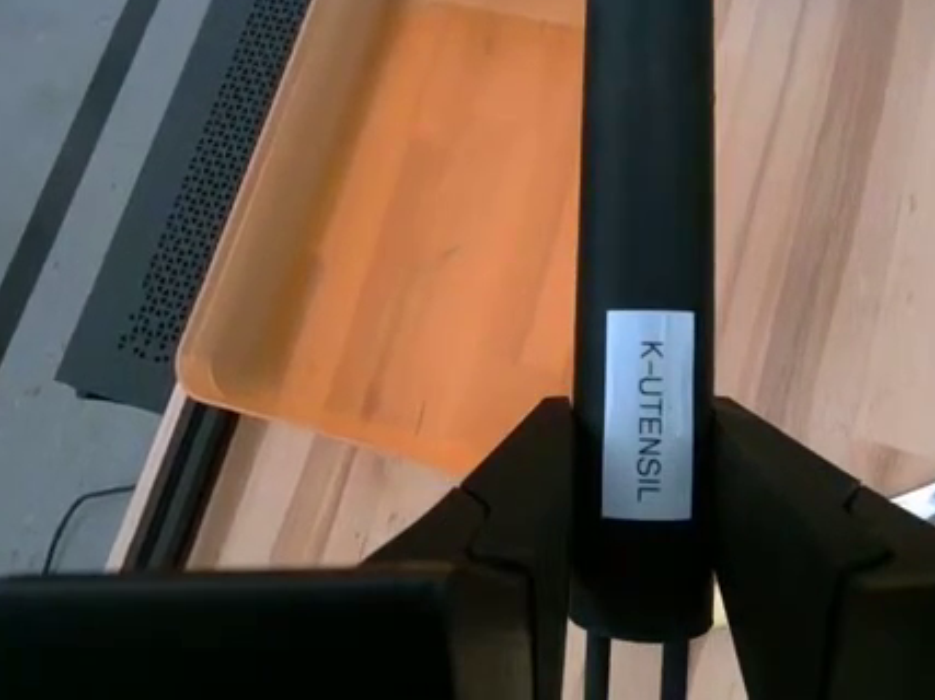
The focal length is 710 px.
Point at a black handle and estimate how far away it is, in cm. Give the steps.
Position in the image: (640, 386)
Opposite edges: (580, 275), (713, 277)
Size in the image = sqrt((713 - 580)**2 + (277 - 275)**2) = 133 px
Real size ~ 1.9 cm
Depth = focal length * real size / size in the image = 710 * 1.9 / 133 = 10.1 cm
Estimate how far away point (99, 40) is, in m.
1.473
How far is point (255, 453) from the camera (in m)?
0.358
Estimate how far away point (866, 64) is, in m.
0.368
